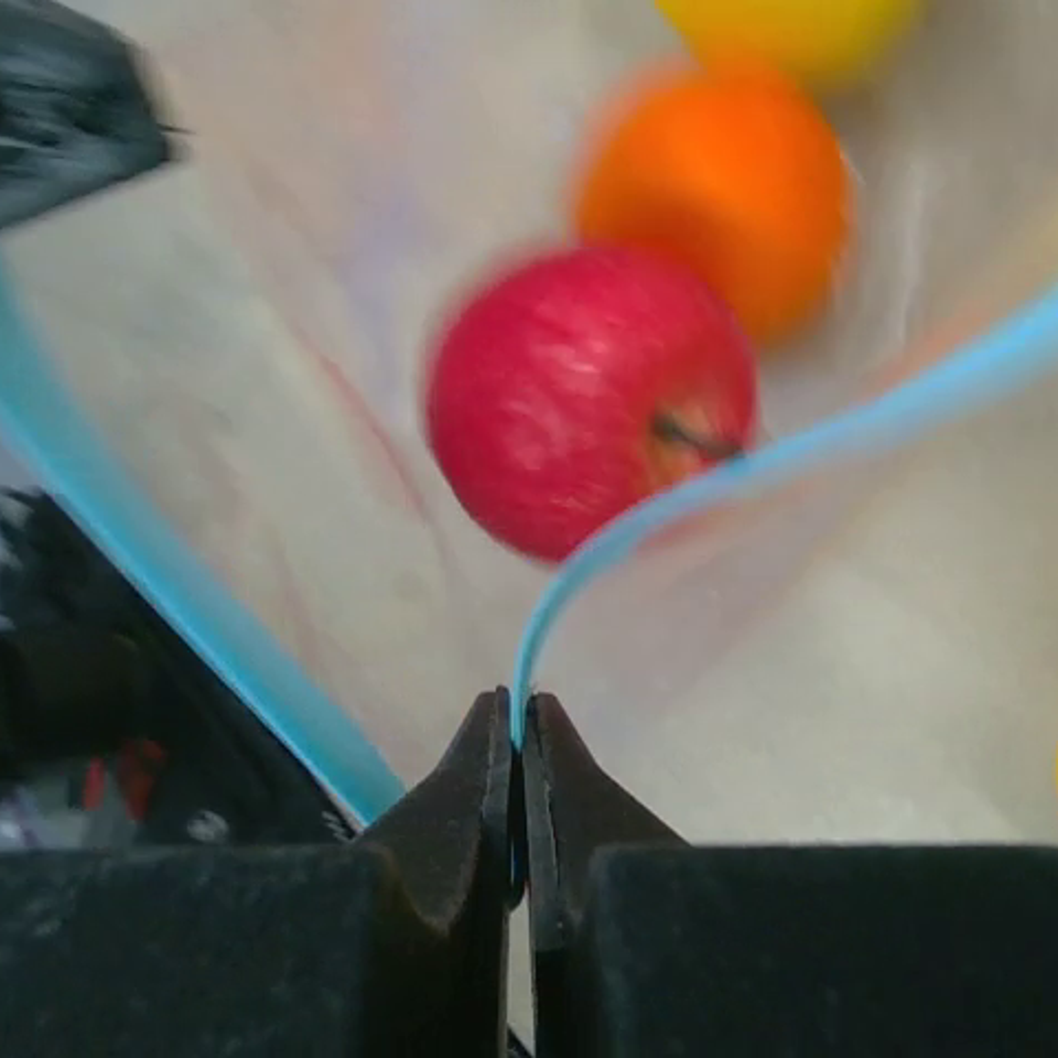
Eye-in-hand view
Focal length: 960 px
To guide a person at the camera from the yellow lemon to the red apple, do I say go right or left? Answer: left
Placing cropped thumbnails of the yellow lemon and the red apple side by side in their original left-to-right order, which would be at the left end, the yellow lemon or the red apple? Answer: the red apple
